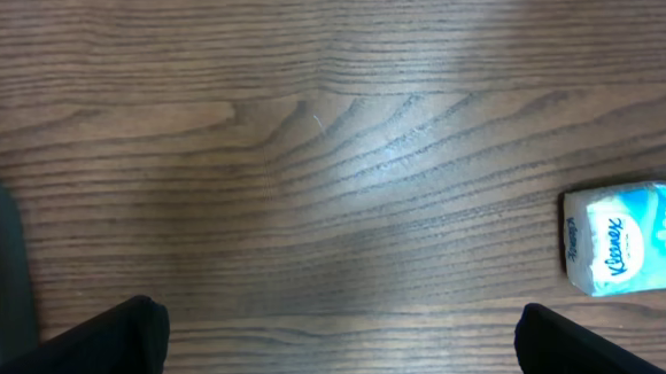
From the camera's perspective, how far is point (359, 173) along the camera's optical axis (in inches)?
8.19

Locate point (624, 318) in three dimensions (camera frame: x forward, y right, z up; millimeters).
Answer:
(216, 172, -78)

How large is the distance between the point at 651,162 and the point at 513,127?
0.274ft

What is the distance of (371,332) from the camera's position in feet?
0.705

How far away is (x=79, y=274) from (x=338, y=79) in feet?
0.597

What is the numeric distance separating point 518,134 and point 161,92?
0.653ft

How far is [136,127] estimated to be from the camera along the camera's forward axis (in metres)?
0.205

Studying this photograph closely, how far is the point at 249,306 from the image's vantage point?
0.699 ft

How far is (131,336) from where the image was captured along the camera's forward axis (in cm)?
8.4

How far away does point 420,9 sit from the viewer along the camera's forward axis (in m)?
0.202

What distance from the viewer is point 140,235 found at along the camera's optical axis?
0.688 ft

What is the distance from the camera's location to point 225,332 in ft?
0.703

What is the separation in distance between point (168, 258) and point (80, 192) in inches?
2.38

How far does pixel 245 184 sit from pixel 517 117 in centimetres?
15.6

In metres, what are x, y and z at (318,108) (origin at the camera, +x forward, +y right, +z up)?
(0.205, -0.008, 0.043)

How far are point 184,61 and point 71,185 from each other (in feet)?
0.306

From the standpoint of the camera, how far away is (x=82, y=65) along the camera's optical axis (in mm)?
203

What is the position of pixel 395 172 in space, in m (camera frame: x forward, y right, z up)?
(0.208, 0.035, 0.008)
